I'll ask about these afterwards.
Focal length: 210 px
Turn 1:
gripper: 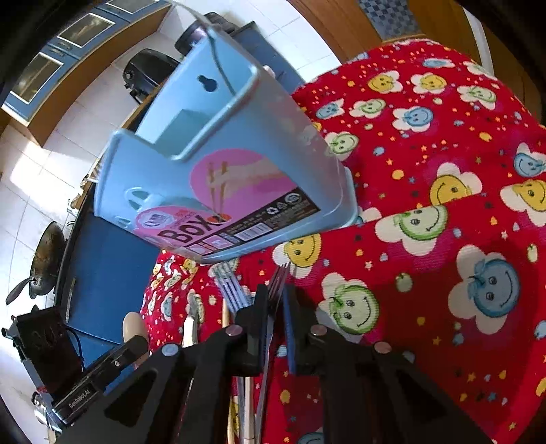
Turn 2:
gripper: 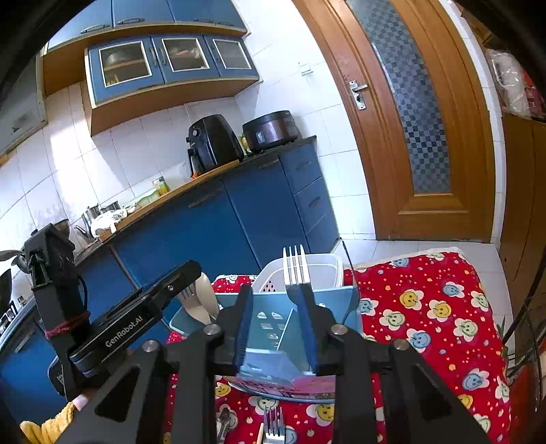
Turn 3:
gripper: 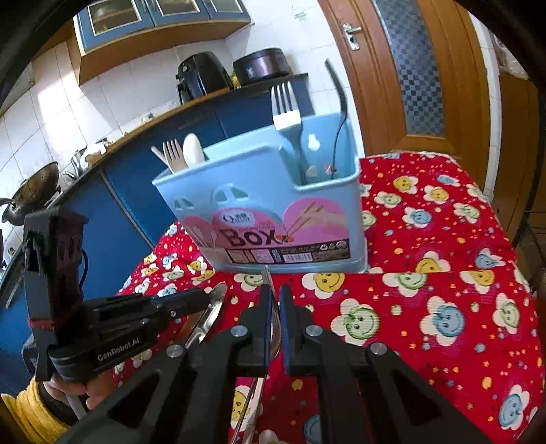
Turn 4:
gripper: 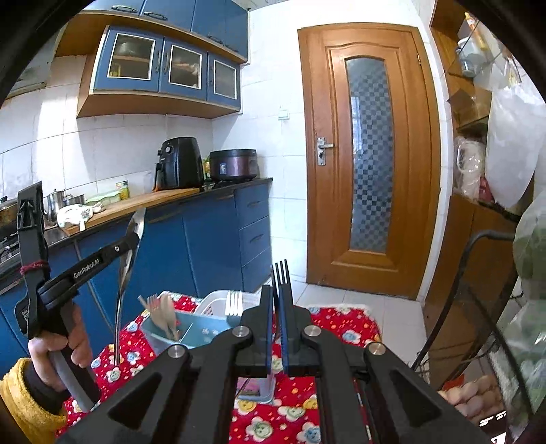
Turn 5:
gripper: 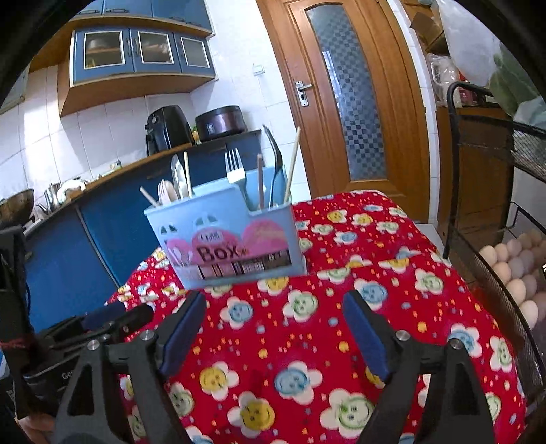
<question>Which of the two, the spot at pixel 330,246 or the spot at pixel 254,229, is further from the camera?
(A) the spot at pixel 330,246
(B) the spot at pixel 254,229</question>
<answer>(A)</answer>
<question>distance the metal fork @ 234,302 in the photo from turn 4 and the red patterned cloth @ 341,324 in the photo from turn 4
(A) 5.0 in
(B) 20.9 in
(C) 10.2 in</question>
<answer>(C)</answer>
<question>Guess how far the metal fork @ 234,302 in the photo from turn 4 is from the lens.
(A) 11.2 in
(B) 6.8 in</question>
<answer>(A)</answer>
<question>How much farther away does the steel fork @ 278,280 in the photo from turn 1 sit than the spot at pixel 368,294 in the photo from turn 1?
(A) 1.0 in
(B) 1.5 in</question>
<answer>(B)</answer>
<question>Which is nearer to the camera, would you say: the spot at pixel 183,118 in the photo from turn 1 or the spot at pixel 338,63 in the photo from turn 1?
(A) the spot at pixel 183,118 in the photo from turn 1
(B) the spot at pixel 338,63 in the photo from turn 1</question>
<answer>(A)</answer>
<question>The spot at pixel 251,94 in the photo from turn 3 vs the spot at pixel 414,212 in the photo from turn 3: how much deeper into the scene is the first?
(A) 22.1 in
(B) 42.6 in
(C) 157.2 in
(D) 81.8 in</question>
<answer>(A)</answer>
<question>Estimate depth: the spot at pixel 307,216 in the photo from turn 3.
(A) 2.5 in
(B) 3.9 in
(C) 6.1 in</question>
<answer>(C)</answer>
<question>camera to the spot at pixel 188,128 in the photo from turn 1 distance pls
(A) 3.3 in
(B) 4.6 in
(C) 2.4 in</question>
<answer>(B)</answer>
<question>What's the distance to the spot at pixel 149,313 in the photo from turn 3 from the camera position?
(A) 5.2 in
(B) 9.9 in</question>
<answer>(A)</answer>
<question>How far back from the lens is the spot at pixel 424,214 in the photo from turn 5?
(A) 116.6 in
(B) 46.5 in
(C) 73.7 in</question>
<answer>(B)</answer>
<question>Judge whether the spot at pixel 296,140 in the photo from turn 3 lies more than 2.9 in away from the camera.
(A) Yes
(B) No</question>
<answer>(A)</answer>
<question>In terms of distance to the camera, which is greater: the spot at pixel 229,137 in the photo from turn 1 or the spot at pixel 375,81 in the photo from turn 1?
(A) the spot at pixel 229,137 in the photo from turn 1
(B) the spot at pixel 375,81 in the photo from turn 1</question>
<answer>(B)</answer>
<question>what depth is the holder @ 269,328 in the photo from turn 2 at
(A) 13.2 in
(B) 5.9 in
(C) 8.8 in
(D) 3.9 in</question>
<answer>(C)</answer>
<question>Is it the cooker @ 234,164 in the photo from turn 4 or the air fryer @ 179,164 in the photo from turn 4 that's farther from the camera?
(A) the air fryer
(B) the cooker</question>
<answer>(B)</answer>
